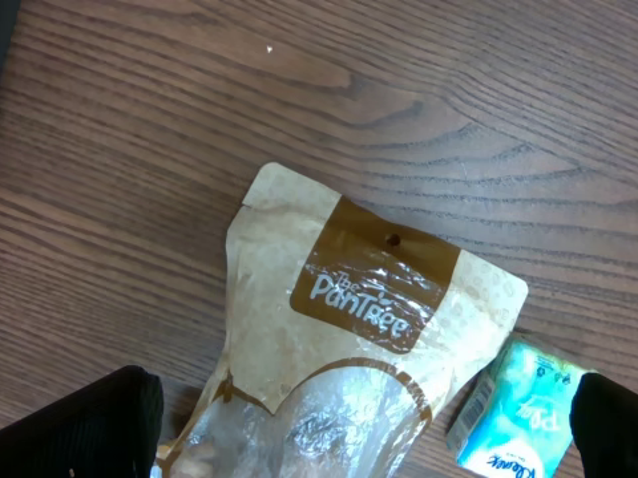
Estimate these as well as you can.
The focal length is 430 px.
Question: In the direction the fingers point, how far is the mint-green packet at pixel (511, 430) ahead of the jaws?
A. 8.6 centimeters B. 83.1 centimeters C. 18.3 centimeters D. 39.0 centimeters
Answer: A

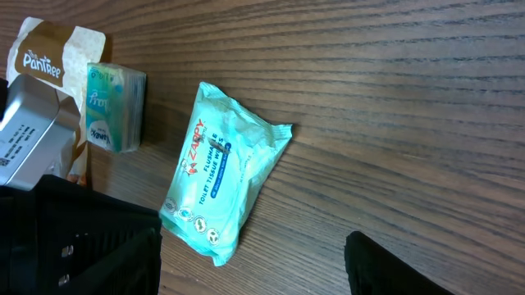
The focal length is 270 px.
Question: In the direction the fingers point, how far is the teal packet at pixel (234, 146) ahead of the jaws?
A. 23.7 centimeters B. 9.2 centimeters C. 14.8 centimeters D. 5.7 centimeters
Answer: B

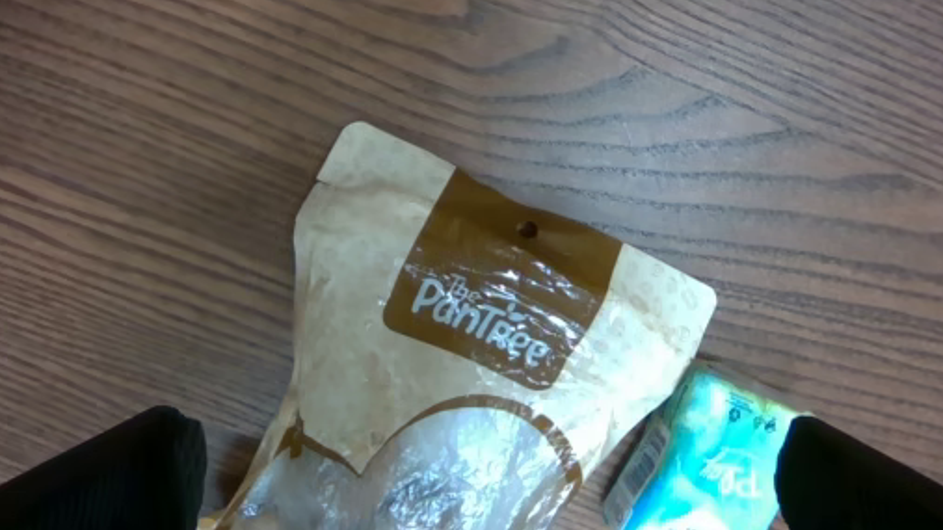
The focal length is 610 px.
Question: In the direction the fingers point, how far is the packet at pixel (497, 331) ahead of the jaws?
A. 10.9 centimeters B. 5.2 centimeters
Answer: A

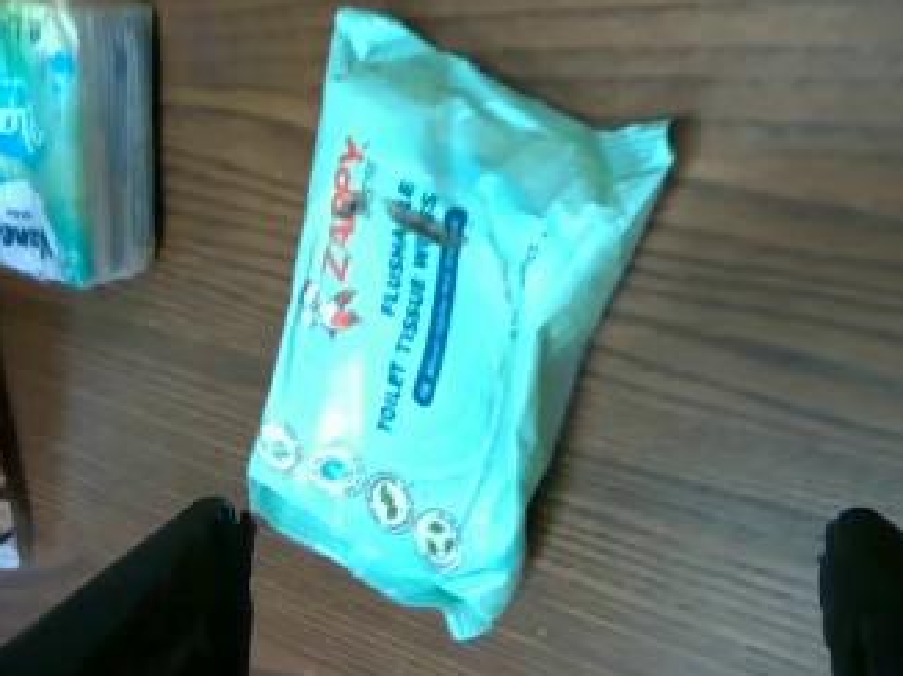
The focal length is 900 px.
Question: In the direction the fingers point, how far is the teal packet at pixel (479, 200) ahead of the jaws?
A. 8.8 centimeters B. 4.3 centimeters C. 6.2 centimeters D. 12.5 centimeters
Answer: A

